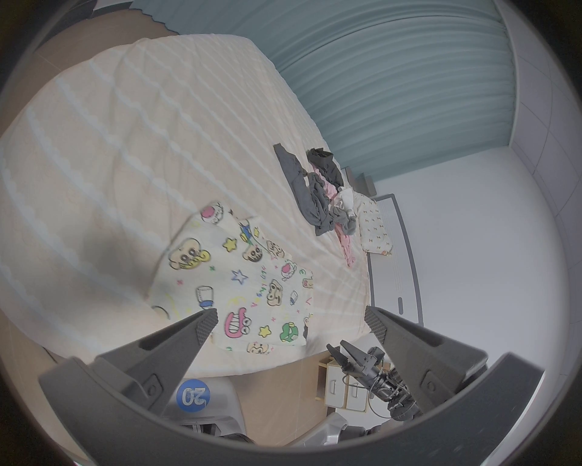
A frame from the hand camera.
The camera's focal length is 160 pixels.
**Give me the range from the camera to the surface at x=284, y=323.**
26.4 cm

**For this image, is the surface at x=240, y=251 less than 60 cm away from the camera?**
Yes

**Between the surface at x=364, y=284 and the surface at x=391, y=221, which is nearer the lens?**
The surface at x=364, y=284

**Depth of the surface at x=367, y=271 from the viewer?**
134.6 cm

